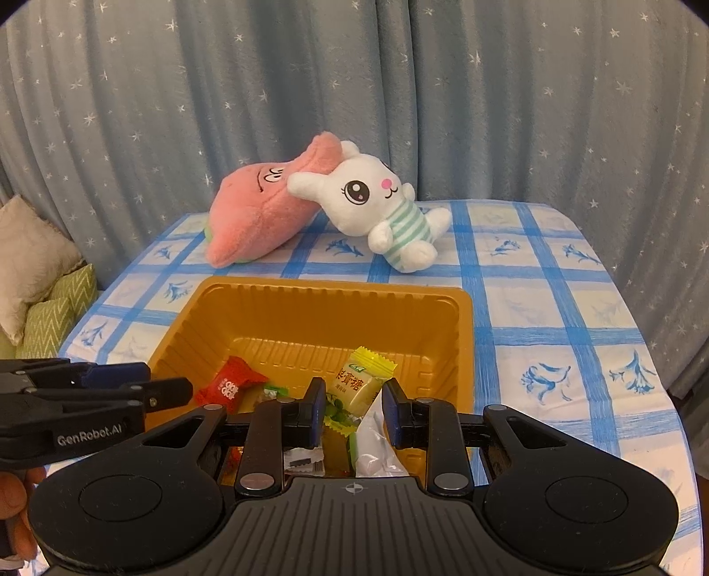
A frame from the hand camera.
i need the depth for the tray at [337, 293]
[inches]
Approx. 11.5 in.
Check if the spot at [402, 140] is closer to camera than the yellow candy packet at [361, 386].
No.
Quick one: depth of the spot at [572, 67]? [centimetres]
Approx. 37.5 cm.
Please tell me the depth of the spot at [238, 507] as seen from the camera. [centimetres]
Approx. 4.8 cm.
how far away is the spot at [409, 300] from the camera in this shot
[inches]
Approx. 10.9 in.
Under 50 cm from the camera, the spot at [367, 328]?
Yes.
